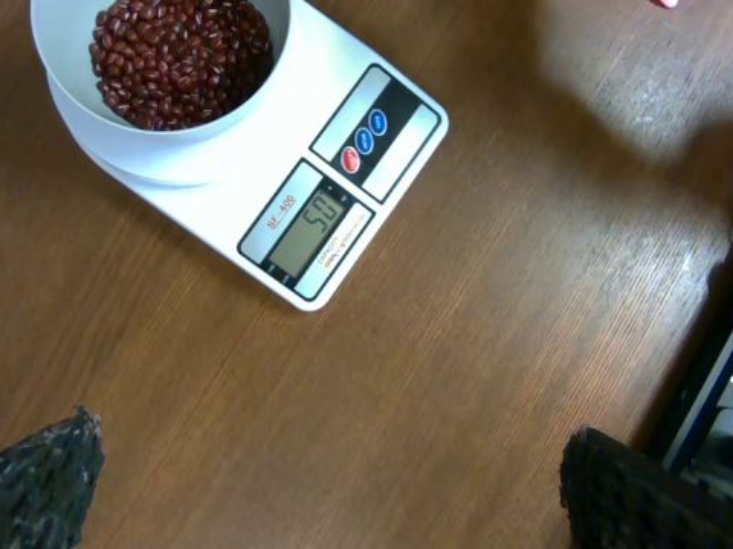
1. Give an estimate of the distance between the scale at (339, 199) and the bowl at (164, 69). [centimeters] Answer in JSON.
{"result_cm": 11.9}
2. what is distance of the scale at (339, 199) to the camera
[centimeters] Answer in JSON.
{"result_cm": 29.9}
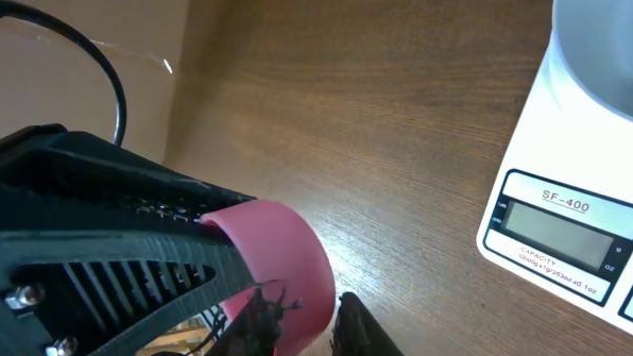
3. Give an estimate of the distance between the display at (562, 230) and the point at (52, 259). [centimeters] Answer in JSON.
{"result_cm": 23.3}
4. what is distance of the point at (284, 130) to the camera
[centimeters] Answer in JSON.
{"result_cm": 44.7}
